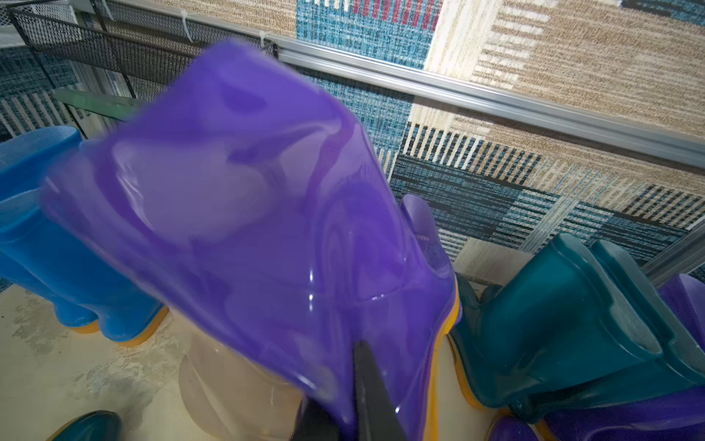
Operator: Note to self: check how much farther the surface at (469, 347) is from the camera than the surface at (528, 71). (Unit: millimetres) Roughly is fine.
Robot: 61 millimetres
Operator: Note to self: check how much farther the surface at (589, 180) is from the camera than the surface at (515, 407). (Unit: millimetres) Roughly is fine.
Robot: 61 millimetres
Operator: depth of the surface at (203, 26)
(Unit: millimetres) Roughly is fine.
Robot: 397 millimetres
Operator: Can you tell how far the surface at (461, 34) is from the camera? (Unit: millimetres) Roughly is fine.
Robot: 364 millimetres
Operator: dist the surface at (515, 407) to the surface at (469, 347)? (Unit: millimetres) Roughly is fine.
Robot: 95 millimetres
